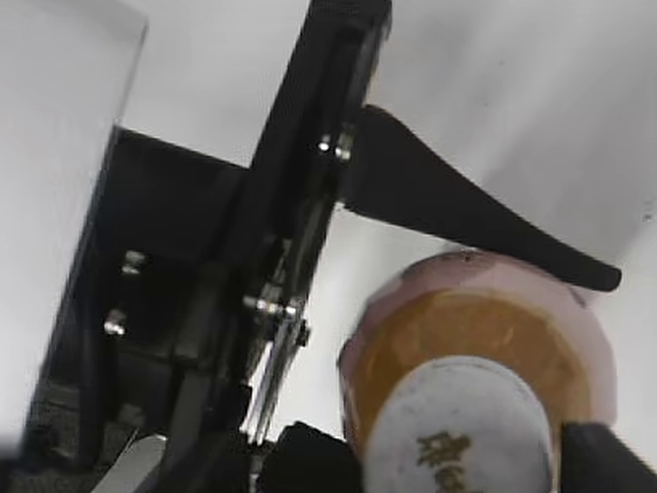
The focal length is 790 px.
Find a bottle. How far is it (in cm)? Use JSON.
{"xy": [485, 405], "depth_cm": 11.9}
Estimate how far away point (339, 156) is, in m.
0.180
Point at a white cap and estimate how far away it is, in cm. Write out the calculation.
Pixel: (458, 455)
Edge pixels: (363, 462), (551, 462)
Apparent span = 551 - 363 = 188 px
True span ≈ 2.9 cm
Distance from the camera = focal length × true span / apparent span = 790 × 2.9 / 188 = 12.2 cm
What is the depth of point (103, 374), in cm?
16.5
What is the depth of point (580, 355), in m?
0.167
